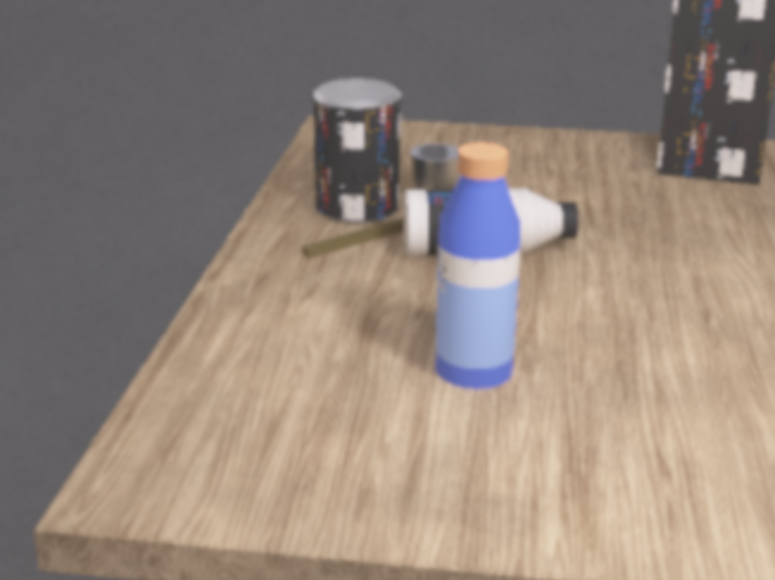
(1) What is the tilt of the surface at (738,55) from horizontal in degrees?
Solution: 90
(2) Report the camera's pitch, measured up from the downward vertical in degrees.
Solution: 63
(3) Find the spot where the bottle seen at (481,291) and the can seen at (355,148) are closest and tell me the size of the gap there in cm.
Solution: 21.9
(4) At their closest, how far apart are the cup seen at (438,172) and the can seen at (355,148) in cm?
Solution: 1.6
